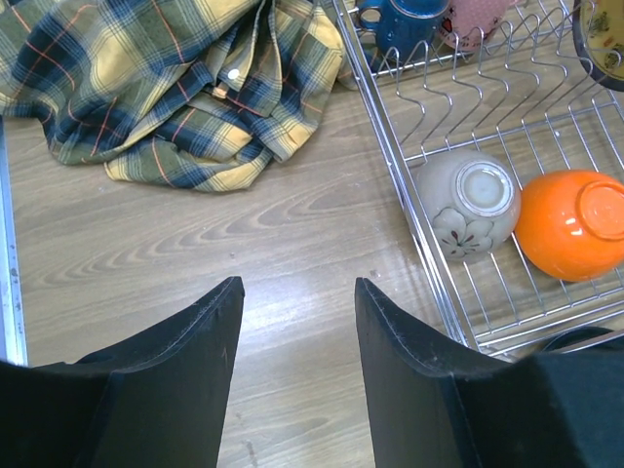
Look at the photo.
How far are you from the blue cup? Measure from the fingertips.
34.6 cm
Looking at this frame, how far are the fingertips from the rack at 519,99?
44.2 cm
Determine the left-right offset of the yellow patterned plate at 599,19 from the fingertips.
28.2 cm to the right
